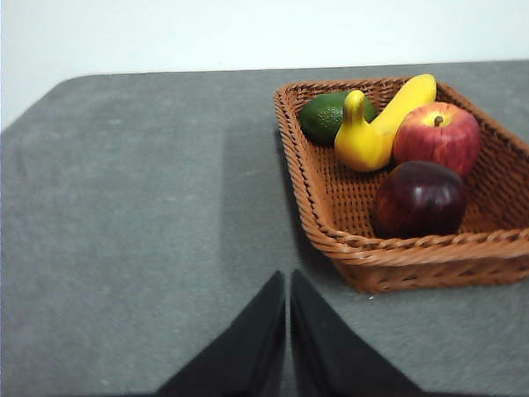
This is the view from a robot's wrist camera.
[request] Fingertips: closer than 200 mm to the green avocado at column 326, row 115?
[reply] Nope
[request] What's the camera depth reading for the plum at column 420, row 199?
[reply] 268 mm
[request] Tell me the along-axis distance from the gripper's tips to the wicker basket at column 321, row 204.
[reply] 144 mm
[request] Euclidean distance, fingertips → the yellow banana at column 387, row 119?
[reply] 284 mm
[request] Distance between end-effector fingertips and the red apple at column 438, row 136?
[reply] 241 mm
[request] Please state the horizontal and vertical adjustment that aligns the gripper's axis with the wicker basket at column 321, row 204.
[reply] Right by 22 mm / down by 35 mm
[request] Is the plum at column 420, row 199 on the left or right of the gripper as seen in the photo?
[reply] Right
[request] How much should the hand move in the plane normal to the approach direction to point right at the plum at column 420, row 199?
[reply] Right by 87 mm / down by 31 mm
